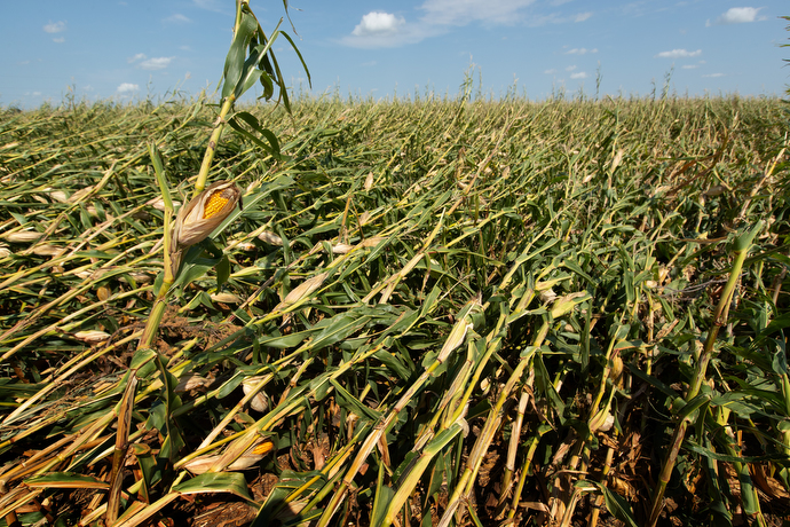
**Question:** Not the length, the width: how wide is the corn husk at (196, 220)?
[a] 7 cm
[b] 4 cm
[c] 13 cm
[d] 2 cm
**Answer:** a

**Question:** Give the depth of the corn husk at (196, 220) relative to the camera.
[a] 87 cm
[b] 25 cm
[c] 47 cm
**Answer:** a

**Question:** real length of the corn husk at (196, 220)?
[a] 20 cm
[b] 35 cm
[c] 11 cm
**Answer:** a

